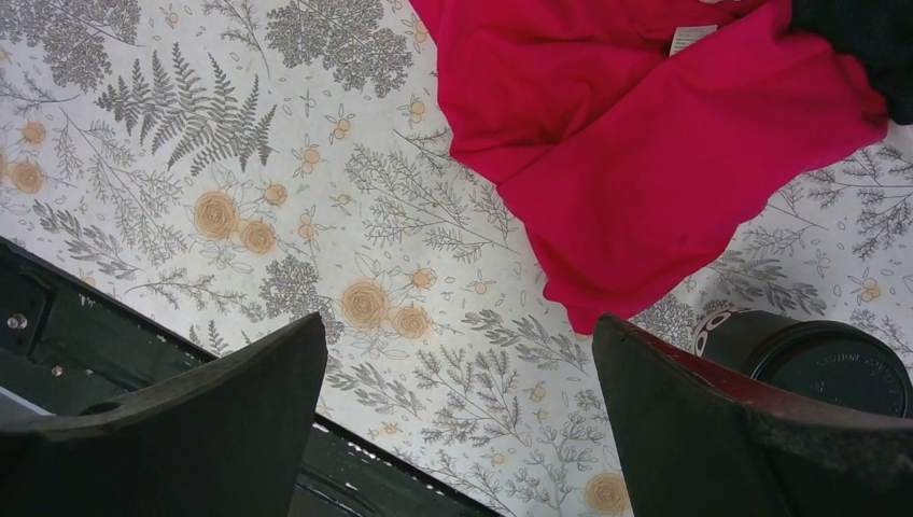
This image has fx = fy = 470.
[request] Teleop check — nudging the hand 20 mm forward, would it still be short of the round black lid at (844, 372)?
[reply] yep
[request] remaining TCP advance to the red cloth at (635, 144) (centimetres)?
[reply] 18.8
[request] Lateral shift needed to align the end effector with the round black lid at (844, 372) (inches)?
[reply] right by 8.1
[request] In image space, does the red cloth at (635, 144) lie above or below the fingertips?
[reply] above
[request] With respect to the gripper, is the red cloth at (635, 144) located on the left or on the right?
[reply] right
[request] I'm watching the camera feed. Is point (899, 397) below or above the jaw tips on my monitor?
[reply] below
